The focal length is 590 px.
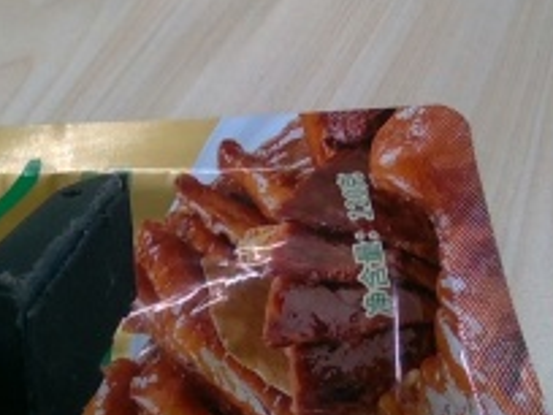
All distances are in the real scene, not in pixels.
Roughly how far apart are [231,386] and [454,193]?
0.256 feet

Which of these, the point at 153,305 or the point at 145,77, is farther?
the point at 145,77

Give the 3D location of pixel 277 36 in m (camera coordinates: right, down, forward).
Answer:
(0.001, -0.056, 0.190)

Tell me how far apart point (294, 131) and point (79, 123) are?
2.44 inches

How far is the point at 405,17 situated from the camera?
0.197 metres

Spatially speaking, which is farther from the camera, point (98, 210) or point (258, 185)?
point (258, 185)

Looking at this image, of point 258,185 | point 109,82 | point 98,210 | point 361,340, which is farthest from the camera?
point 109,82

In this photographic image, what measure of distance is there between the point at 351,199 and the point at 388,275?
23 millimetres

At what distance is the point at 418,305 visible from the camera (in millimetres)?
141

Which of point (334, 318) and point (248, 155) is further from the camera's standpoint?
point (248, 155)

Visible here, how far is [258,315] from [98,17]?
114 mm

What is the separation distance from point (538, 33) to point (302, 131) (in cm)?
9.7

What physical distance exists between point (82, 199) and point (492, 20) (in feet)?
0.541

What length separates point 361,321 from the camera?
0.448ft

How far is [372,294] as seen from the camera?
0.140 m

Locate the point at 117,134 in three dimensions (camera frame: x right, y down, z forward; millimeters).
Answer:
(-44, -21, 166)

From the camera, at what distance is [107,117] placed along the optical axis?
172 mm

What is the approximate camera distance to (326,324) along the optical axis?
136mm

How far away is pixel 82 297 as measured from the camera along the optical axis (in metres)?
0.080

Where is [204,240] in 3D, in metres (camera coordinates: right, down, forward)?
(-0.017, 0.008, 0.146)

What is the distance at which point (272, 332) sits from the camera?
13.4 cm

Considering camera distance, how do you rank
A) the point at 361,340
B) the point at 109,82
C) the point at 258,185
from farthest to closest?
the point at 109,82
the point at 258,185
the point at 361,340

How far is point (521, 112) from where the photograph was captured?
0.181 meters
